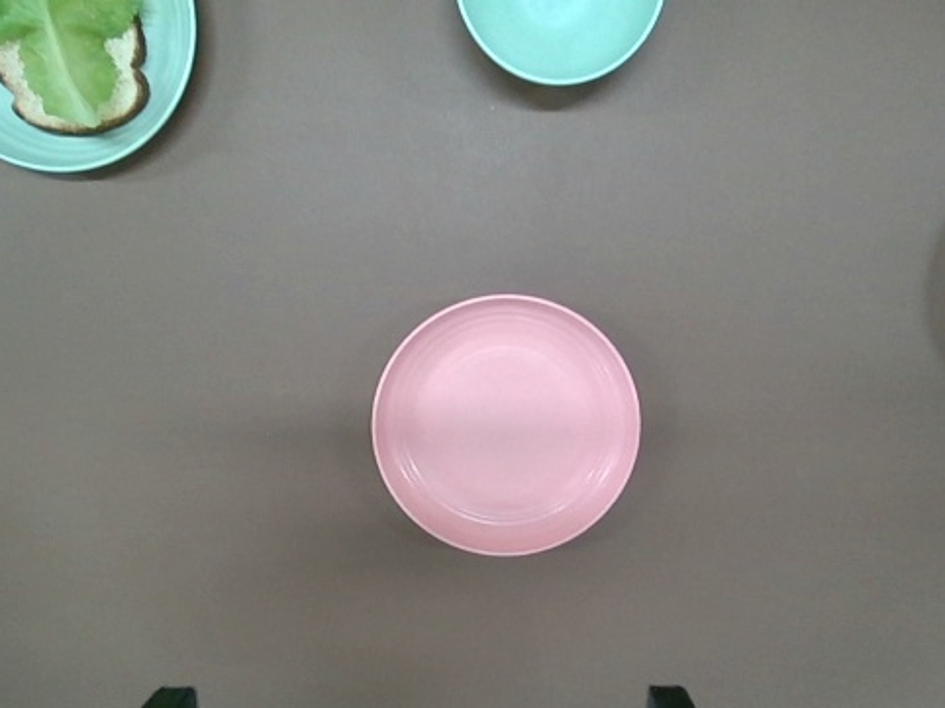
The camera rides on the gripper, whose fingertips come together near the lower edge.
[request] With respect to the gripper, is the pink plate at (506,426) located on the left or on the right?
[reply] Right.
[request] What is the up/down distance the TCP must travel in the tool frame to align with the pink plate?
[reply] Up 1.8 cm.
